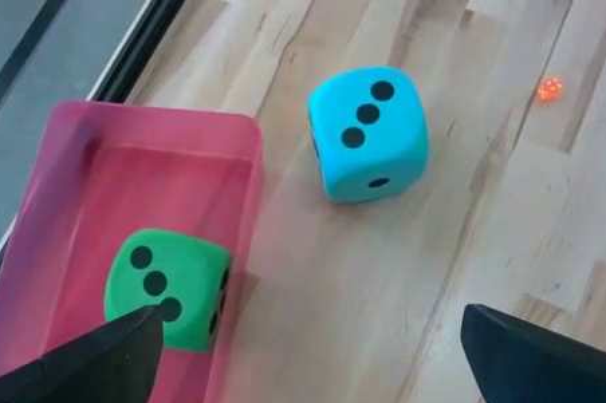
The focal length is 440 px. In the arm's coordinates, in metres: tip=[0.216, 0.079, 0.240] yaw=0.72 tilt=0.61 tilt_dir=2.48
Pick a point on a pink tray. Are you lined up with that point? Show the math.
Pink tray: at (73, 161)
Where the gripper would land, going straight down: (332, 345)
Offset right in the image ≈ -0.230 m
Offset up in the image ≈ 0.166 m
Image right, in the arm's axes = (cos(yaw), sin(yaw)) = (cos(0.72), sin(0.72)) = (0.752, 0.659)
Image up, in the arm's axes = (-sin(yaw), cos(yaw)) = (-0.659, 0.752)
Move = offset right × image right + offset up × image up = -0.230 × (0.752, 0.659) + 0.166 × (-0.659, 0.752) = (-0.282, -0.027) m
Target = tip + move = (0.216, 0.079) + (-0.282, -0.027) = (-0.066, 0.052) m
Length of the move = √((-0.282)² + (-0.027)²) = 0.283 m
Lined up (within 0.02 m)? 0.283 ≥ 0.02, so no
